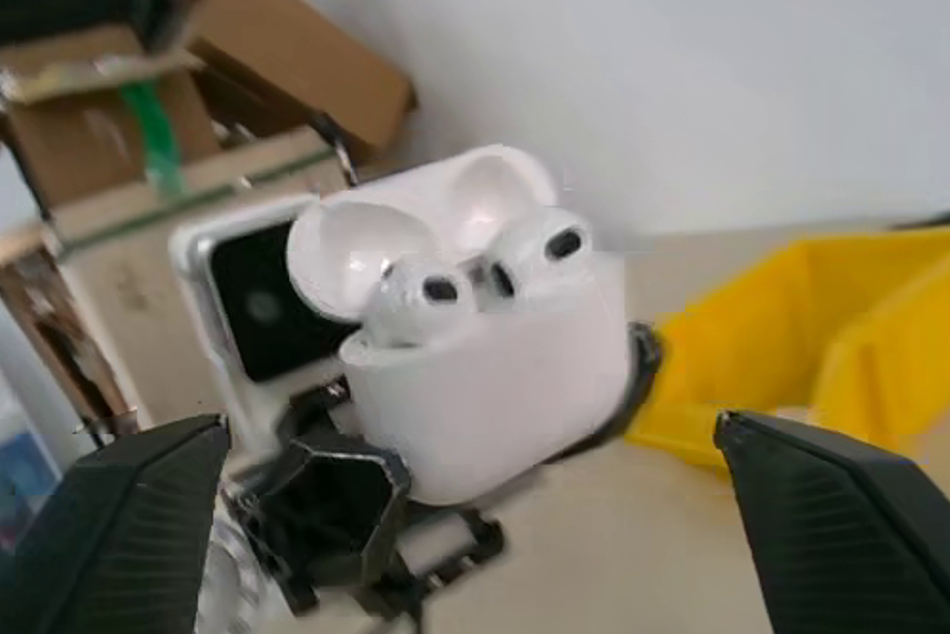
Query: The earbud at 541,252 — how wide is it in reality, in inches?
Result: 0.9 in wide.
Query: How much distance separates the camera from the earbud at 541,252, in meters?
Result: The camera is 0.143 m from the earbud at 541,252.
